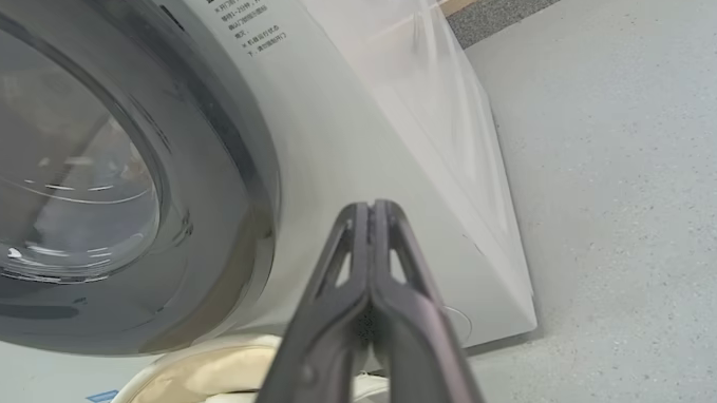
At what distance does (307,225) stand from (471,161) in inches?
8.43

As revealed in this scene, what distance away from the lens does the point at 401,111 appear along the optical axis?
0.40m

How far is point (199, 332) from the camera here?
50.8cm

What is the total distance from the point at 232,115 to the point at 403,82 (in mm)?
169

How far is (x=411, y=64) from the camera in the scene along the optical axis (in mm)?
479

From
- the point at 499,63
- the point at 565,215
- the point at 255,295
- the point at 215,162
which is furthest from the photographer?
the point at 499,63

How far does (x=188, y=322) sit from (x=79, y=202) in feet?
0.51

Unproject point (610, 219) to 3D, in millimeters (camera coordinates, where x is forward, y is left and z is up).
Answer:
(629, -306, -23)

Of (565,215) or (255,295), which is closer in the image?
(255,295)

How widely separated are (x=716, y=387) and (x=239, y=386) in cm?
46.3

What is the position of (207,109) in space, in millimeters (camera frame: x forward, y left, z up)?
(318, 94, 57)

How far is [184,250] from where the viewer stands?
1.424ft

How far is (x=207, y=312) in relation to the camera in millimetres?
479

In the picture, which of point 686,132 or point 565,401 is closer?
point 565,401

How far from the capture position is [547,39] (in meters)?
0.92

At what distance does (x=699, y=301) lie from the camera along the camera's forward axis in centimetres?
51.7

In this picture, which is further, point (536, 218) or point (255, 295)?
point (536, 218)

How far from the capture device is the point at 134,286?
487 millimetres

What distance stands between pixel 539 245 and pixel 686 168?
199 mm

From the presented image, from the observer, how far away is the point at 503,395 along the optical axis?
57.2 cm

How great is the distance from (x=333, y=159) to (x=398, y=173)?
0.05 metres

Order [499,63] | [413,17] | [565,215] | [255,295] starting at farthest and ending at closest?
[499,63], [565,215], [413,17], [255,295]

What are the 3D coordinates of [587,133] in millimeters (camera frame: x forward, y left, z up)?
(730, -327, 97)
